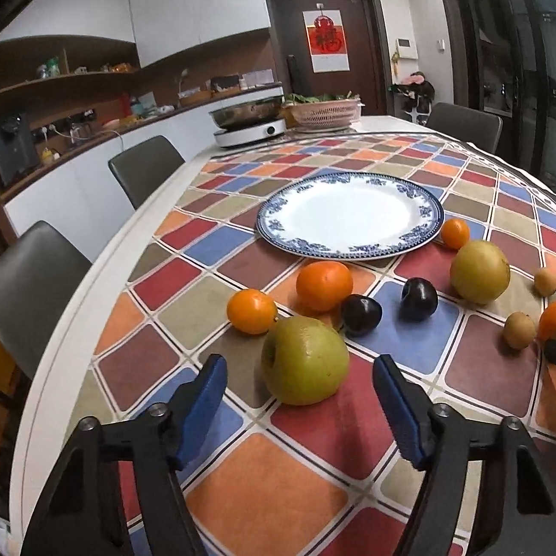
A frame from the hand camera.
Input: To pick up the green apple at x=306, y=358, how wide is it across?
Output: 46 mm.
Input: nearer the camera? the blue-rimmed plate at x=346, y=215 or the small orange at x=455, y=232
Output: The small orange.
